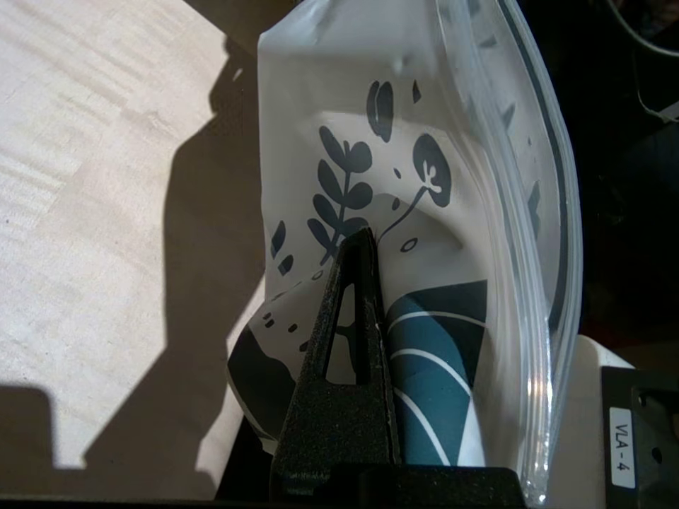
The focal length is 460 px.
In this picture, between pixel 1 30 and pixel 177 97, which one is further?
pixel 177 97

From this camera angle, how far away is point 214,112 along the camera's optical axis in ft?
0.890

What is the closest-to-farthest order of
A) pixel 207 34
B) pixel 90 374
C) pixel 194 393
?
pixel 90 374 → pixel 194 393 → pixel 207 34

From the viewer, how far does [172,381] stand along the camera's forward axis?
0.695 feet

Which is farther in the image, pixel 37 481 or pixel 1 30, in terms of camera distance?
pixel 1 30

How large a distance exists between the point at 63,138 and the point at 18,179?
29mm

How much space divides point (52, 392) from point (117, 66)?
0.542ft

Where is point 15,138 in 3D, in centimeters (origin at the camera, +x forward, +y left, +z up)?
(20.1, 14.3, 5.1)

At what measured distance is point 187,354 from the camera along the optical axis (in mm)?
220

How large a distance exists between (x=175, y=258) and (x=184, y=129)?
0.076 metres

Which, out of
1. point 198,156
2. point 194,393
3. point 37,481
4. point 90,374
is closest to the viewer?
point 37,481

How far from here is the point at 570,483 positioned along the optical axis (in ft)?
0.851

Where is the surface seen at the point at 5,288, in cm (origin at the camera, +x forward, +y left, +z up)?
(18.2, 13.4, -1.4)

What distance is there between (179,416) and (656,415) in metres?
0.268

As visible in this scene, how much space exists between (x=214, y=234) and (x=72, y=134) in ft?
0.267

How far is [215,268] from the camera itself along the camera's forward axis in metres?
0.243

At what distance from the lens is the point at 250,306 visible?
24.9 cm

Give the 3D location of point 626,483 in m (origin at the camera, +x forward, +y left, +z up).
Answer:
(0.246, -0.154, -0.123)

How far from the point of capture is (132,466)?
0.627 feet

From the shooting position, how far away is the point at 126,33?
0.823 ft

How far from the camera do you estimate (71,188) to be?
0.210 metres

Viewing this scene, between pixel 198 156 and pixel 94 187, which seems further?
pixel 198 156

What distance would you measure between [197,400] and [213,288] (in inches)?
2.20
